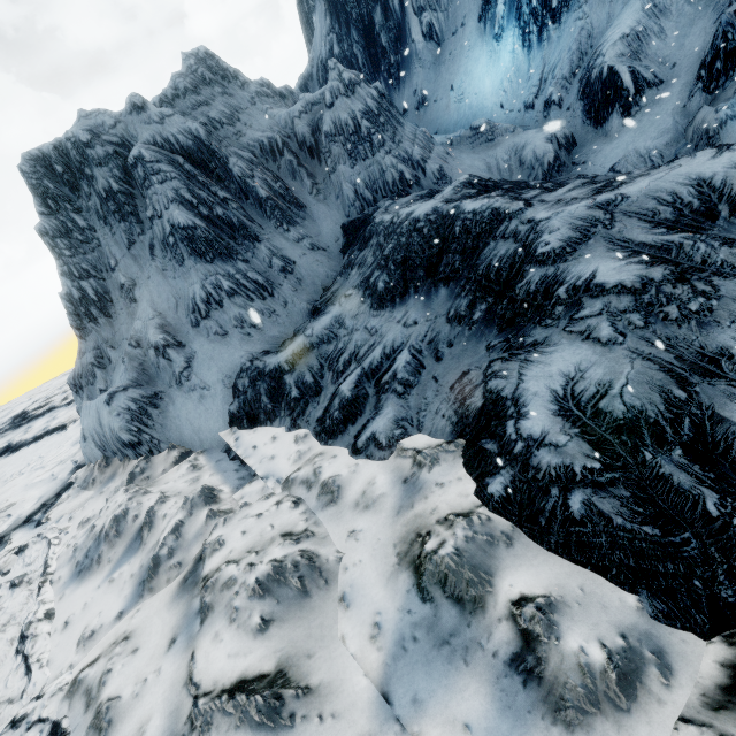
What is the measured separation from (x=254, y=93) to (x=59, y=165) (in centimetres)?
986

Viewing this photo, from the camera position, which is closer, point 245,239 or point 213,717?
point 213,717

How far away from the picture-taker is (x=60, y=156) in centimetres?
1519

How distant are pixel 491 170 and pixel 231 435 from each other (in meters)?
15.6

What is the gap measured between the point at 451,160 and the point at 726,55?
9268 millimetres

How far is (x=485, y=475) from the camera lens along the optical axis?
6.10 m

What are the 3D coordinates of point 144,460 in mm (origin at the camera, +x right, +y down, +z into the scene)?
(-7522, 3113, 12375)

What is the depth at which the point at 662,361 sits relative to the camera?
17.3ft

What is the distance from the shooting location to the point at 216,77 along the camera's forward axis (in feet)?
61.2

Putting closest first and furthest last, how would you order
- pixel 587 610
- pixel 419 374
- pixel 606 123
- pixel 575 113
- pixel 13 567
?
pixel 587 610, pixel 419 374, pixel 13 567, pixel 606 123, pixel 575 113

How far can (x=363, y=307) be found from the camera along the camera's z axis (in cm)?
1142

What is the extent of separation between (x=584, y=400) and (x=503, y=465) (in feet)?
5.06

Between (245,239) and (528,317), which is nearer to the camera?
(528,317)

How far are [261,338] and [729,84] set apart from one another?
17.3m

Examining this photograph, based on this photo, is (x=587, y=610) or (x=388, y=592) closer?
(x=587, y=610)

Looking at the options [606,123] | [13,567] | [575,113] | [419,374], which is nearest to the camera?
[419,374]

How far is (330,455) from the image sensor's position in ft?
29.1

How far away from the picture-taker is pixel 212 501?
9.29 m

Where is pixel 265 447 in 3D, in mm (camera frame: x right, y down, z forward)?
(-2915, 2264, 10422)

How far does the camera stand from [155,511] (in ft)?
31.2

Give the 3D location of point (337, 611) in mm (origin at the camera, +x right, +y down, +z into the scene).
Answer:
(-496, 3955, 5984)

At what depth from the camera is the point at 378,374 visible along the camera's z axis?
9.47 metres

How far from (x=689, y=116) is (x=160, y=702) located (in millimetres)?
20446
